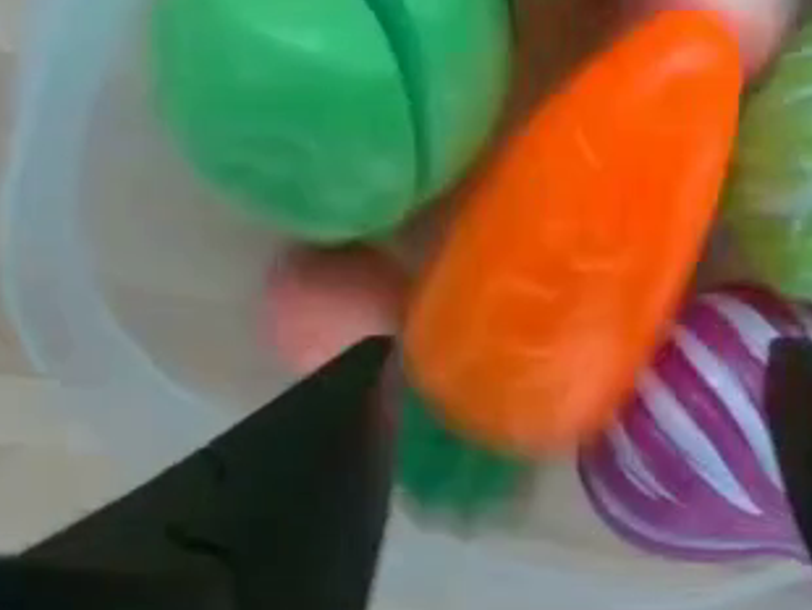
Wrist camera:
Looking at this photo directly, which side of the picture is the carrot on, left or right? right
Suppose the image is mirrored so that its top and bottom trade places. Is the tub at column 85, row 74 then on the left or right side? left
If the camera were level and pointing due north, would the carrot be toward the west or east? east
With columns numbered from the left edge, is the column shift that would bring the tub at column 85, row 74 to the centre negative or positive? positive
